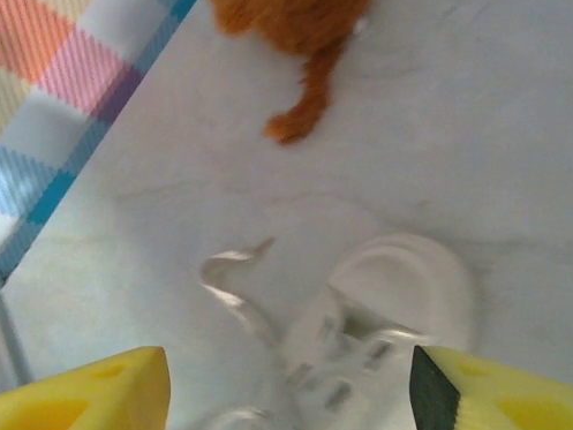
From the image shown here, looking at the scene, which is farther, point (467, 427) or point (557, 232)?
point (557, 232)

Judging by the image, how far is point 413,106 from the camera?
0.34 meters

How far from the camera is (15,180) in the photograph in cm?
58.9

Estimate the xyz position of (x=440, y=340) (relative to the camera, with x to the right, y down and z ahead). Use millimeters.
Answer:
(81, 66, 240)

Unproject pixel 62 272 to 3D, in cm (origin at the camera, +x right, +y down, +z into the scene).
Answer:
(-25.6, 6.6, 51.6)

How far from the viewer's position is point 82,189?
0.55 m

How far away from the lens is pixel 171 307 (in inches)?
16.11

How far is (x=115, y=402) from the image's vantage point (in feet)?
0.23

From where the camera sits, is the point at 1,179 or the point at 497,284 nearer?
the point at 497,284

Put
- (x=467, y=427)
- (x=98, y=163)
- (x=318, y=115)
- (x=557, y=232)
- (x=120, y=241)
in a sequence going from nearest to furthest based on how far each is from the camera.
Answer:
(x=467, y=427) < (x=557, y=232) < (x=318, y=115) < (x=120, y=241) < (x=98, y=163)

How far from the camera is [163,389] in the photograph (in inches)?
3.62

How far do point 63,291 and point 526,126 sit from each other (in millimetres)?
477

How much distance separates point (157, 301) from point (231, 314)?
3.51 inches

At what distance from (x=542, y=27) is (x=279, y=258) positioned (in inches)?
9.85

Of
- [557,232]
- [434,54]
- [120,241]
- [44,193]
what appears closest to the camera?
[557,232]

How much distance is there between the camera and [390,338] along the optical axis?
0.801ft

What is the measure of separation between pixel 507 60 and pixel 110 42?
471mm

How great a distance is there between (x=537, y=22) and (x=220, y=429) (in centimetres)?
32.6

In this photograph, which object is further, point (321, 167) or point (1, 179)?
point (1, 179)

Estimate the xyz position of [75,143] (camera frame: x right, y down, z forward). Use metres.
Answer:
(-0.288, -0.098, 0.611)

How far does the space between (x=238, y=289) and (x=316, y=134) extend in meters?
0.14

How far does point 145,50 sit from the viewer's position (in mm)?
600

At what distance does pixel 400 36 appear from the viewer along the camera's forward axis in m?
0.36
